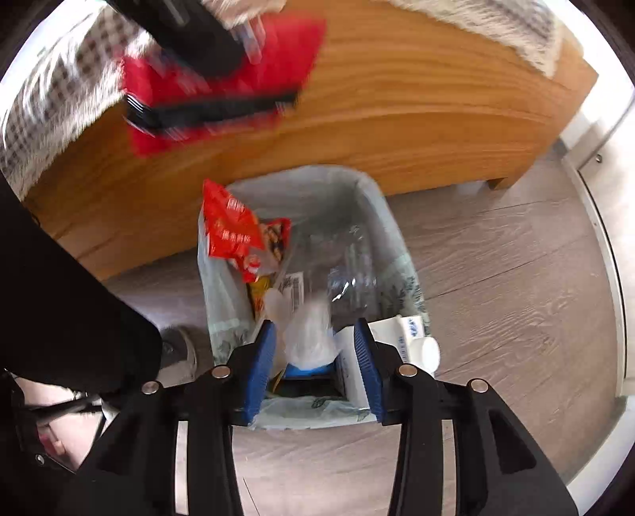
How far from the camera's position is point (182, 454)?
34.6 cm

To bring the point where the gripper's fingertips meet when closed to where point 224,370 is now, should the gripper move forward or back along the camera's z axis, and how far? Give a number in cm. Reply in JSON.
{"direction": "back", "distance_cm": 5.4}

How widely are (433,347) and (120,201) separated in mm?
368

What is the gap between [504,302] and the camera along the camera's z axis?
1.281 ft

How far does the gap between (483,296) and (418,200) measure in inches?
9.43

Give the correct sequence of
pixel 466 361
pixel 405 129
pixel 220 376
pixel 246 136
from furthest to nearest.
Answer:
pixel 466 361
pixel 405 129
pixel 246 136
pixel 220 376

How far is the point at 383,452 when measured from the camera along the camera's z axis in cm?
33.1

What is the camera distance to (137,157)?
17.8 centimetres

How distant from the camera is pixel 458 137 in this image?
266mm

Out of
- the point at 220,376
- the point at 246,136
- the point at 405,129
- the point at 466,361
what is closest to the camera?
the point at 220,376

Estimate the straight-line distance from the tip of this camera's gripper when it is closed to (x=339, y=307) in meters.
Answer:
0.169

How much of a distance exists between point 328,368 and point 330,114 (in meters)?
0.269

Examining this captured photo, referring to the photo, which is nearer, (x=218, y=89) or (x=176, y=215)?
(x=218, y=89)

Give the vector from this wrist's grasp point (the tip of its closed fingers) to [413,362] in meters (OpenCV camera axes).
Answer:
(0.071, 0.037, 0.031)

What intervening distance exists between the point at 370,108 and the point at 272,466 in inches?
22.38

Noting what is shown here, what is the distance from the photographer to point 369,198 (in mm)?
264

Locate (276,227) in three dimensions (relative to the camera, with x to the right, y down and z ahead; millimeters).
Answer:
(-52, -48, 319)

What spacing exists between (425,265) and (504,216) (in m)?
0.268

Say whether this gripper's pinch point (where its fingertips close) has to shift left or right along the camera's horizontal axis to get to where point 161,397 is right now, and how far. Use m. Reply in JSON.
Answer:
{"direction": "left", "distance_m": 0.051}

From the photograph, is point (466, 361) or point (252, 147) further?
point (466, 361)

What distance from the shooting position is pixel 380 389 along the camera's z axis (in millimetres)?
71

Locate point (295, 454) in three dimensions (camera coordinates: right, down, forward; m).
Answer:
(-0.036, 0.346, 0.342)

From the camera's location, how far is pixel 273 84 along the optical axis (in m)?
0.088

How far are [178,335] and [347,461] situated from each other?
386 mm

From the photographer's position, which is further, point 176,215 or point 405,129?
point 176,215

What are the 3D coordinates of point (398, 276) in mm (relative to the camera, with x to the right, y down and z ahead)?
(86, 14, 245)

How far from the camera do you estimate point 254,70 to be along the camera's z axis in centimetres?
7.7
